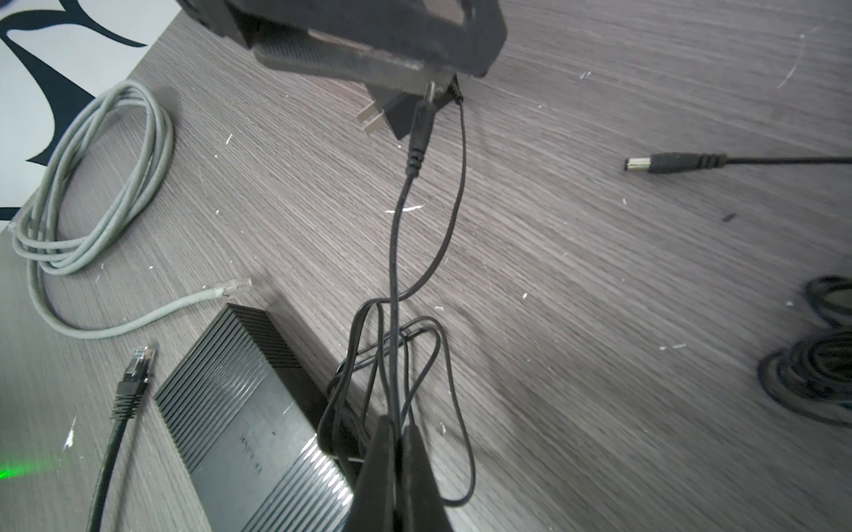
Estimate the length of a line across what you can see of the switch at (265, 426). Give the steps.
True size ≈ 7.5 cm
Edges: (184, 463), (325, 399)
Size in pixels = √((325 - 184)² + (463 - 399)²) = 155 px
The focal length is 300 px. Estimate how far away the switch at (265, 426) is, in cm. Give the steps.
Distance from the camera = focal length · true size / size in pixels = 300 · 7.5 / 155 = 14.5 cm
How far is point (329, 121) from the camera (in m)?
0.227
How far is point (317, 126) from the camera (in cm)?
23.1
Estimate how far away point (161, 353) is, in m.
0.217
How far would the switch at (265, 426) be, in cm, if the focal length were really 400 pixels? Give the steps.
Distance from the camera = focal length · true size / size in pixels = 400 · 7.5 / 155 = 19.4 cm
